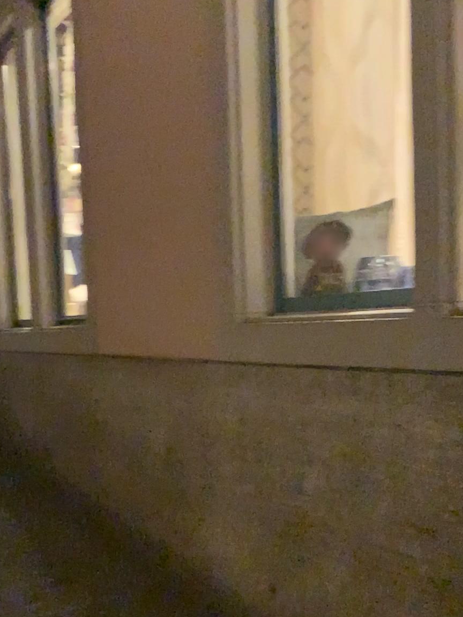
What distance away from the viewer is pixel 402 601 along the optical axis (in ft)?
7.49

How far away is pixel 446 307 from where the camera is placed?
219 centimetres

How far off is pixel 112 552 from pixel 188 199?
1636mm

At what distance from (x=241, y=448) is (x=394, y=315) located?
92 centimetres

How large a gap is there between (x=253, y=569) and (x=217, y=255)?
1147mm

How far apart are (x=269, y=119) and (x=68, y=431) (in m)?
2.25

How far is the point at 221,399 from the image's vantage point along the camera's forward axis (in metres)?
3.20

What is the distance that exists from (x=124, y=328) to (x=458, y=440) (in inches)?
87.0

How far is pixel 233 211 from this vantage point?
3167 mm

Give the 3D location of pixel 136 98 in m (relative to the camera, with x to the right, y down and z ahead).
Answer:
(-0.42, -0.92, 3.86)

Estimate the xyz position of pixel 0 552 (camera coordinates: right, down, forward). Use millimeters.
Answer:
(-1061, 1119, 3814)

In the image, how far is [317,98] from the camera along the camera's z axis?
10.5 feet

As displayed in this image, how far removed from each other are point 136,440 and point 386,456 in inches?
68.8

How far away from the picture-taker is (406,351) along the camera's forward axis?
230cm

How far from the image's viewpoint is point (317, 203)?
325 centimetres

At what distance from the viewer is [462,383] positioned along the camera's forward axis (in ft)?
6.96

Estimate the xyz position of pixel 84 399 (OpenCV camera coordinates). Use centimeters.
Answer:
(-77, 48, 441)

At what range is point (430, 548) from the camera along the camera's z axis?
2.20 metres
